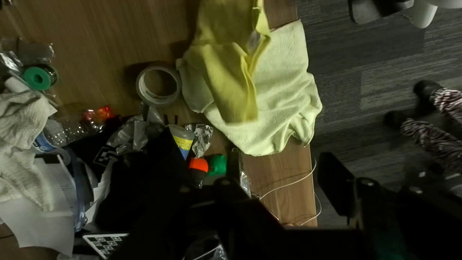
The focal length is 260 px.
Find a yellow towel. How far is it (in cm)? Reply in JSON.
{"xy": [231, 38], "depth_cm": 52.8}
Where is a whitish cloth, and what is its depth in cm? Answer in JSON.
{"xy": [26, 109], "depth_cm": 52.7}
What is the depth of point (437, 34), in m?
1.360
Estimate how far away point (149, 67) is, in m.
0.526
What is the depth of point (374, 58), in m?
1.393
